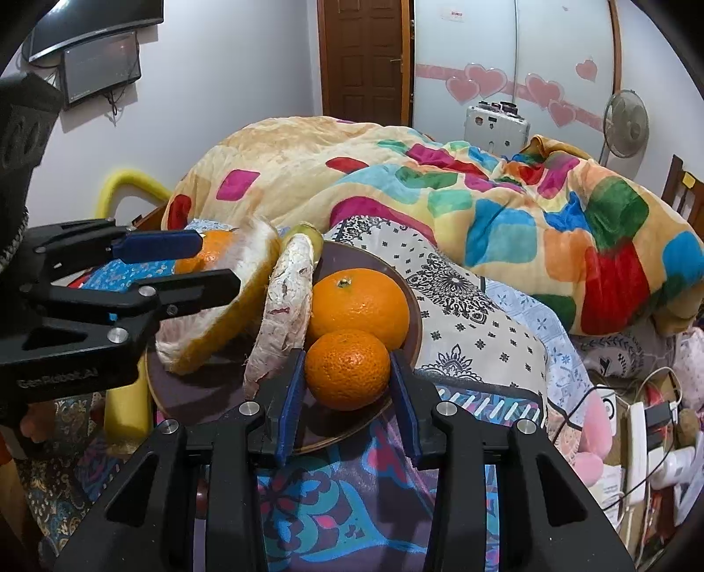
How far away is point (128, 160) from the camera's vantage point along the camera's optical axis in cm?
85.6

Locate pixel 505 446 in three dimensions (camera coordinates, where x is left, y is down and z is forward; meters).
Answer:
(-0.048, 0.046, 0.060)

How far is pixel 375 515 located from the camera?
10.0cm

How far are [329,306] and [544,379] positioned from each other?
0.17m

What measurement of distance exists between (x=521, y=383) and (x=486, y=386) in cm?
2.6

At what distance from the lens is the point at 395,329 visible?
0.457ft

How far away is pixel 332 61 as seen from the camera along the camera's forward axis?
183.7 centimetres

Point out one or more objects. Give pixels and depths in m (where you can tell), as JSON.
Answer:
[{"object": "small tangerine", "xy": [347, 370], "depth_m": 0.099}, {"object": "larger orange", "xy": [359, 304], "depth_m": 0.138}, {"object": "power strip", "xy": [636, 445]}]

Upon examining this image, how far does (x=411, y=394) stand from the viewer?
86 millimetres

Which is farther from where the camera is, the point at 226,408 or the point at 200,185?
the point at 200,185

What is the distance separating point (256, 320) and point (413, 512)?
0.13m

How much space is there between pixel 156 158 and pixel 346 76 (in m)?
1.84

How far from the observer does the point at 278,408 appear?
79mm

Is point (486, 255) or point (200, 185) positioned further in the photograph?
point (200, 185)

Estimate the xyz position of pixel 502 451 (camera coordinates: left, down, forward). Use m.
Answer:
(-0.047, 0.047, 0.060)

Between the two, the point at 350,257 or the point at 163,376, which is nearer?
the point at 163,376

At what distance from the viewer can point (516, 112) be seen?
1062mm

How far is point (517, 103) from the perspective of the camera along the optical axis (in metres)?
1.15
